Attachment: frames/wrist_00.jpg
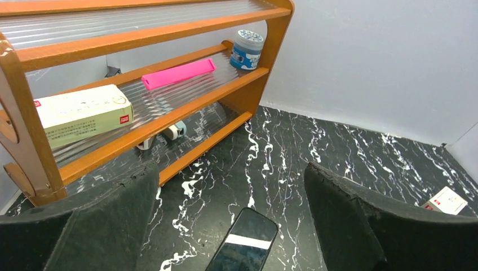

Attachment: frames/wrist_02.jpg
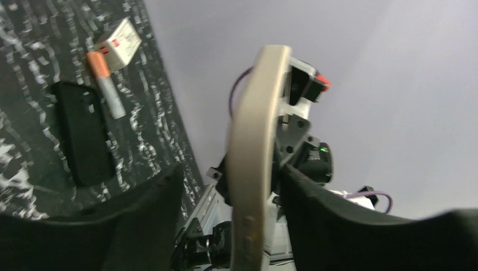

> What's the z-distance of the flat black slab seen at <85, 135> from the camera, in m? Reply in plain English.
The depth is 0.36 m.
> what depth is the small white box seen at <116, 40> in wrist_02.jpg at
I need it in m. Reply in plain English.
0.44 m.
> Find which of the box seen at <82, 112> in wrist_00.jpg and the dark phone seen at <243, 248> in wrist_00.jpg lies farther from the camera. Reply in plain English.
the dark phone
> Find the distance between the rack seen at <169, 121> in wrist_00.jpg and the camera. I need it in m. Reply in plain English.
Depth: 0.35 m.
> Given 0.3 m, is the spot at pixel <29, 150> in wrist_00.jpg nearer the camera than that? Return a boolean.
true
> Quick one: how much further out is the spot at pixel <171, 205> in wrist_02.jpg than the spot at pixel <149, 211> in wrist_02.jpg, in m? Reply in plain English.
Something like 0.03 m.
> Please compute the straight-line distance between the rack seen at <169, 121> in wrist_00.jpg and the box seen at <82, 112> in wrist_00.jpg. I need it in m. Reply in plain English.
Around 0.11 m.
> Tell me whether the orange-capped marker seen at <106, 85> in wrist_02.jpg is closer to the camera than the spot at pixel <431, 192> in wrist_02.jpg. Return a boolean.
true
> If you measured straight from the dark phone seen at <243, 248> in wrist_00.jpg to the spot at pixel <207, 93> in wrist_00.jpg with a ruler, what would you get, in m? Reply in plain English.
Approximately 0.27 m.
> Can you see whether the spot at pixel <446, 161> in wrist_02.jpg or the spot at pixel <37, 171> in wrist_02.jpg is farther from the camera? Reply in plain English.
Probably the spot at pixel <446, 161> in wrist_02.jpg.
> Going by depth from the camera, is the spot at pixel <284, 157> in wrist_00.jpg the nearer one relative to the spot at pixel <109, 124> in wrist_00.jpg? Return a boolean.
false
